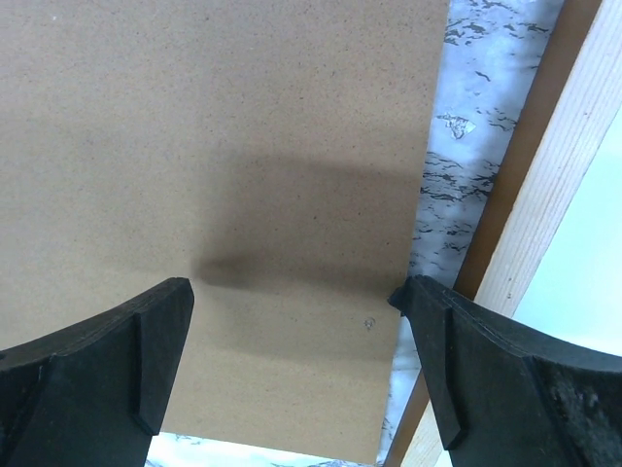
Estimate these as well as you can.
(1) What is the true 3D distance from the spot at (344, 47) to the spot at (460, 396)?
Solution: The estimated distance from the spot at (460, 396) to the spot at (344, 47) is 10.3 cm.
(2) Give me the depth of the spot at (545, 48).
Solution: The range from the camera to the spot at (545, 48) is 10.6 cm.
(3) In this image, is the spot at (474, 151) over 7 cm away from the camera? True or false?
Solution: True
(4) Let me check the distance from the spot at (545, 48) to the spot at (409, 340).
Solution: From the spot at (545, 48) to the spot at (409, 340) it is 11.7 cm.
(5) Which is the more distant of the spot at (344, 47) and the spot at (409, 340)?
Solution: Checking the spot at (344, 47) against the spot at (409, 340), the farther from the camera turns out to be the spot at (409, 340).
